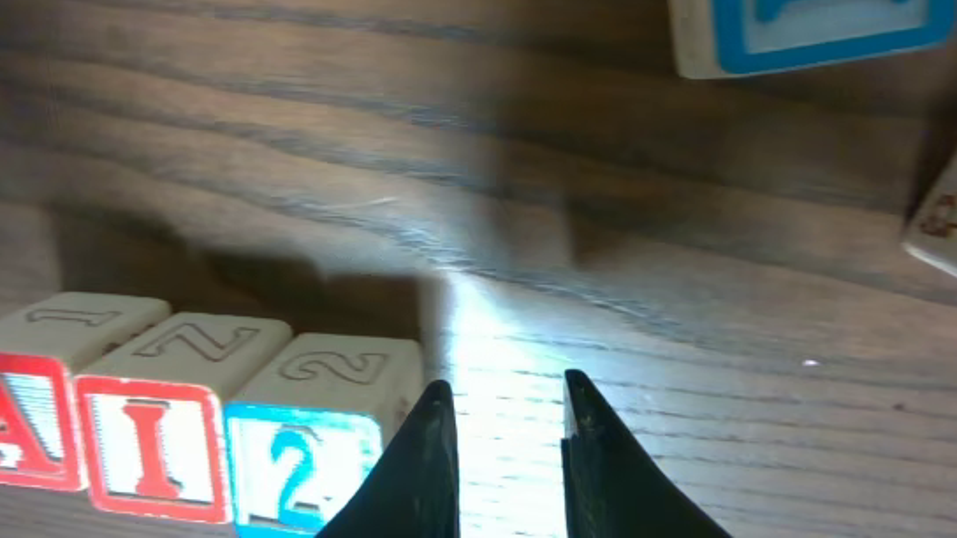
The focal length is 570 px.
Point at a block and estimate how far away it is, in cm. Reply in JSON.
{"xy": [6, 368], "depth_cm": 10.6}
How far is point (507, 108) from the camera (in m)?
0.113
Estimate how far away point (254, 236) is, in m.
0.126
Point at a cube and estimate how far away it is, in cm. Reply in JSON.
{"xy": [153, 389], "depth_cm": 10.2}
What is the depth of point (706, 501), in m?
0.127
